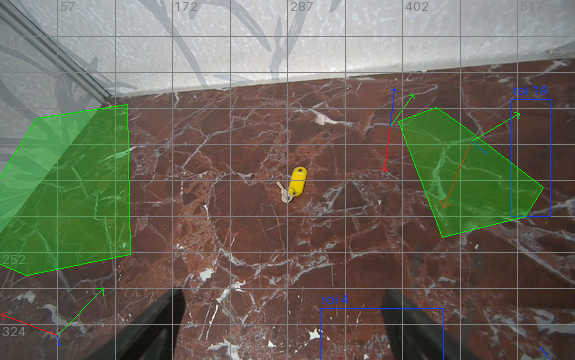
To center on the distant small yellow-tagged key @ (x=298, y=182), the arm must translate right.
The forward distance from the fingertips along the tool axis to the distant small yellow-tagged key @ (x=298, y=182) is 21.1 centimeters.
